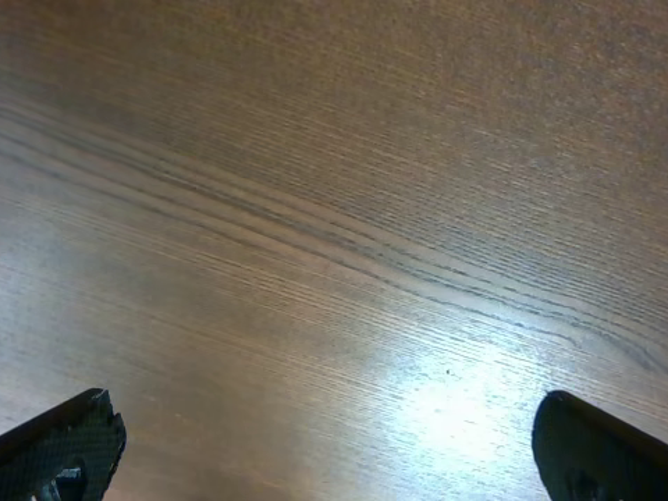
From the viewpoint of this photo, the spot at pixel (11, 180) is 251 millimeters away.
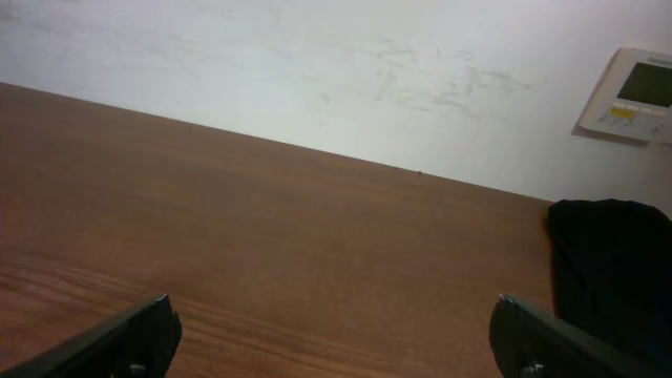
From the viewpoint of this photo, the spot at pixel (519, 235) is 489 millimeters away.
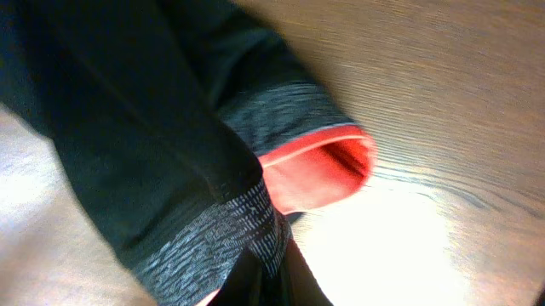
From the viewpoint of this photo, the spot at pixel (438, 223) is 246 millimeters away.
